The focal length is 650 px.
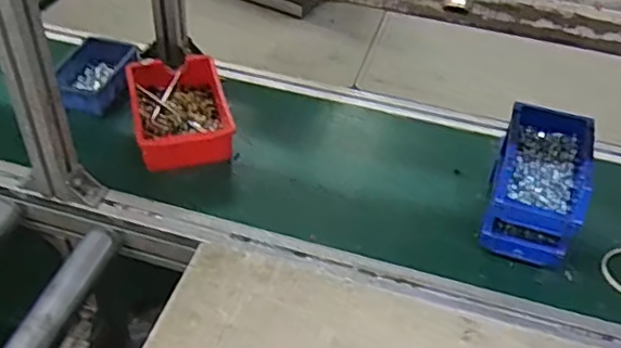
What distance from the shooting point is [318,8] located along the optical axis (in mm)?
1249

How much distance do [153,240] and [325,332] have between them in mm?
295

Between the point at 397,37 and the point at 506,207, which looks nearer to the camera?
the point at 506,207

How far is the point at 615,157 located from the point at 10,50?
0.802 metres

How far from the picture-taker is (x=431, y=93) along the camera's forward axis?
1063mm

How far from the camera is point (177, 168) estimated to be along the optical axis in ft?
2.994

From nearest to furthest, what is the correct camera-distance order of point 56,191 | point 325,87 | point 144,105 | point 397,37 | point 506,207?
point 506,207 → point 56,191 → point 144,105 → point 325,87 → point 397,37

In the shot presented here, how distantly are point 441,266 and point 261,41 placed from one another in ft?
1.770

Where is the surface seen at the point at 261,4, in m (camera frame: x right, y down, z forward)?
(-0.095, -0.326, 1.248)

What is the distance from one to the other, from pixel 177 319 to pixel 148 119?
330 millimetres

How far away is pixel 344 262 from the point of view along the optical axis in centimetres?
81.0

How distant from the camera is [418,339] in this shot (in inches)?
28.40

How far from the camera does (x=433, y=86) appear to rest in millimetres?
1074

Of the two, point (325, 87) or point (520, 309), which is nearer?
point (520, 309)

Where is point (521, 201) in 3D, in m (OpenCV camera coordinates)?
(0.244, 0.031, 0.753)

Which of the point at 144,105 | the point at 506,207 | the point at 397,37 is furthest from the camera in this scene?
the point at 397,37

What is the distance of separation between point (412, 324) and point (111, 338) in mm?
533

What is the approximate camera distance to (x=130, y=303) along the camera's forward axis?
3.429 feet

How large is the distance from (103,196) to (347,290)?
0.344m

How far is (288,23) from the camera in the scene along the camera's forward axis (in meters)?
1.211

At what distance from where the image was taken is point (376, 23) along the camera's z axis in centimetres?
122.6

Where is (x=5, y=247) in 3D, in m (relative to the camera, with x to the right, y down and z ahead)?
(-0.606, 0.147, 1.290)

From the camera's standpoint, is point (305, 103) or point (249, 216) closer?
point (249, 216)
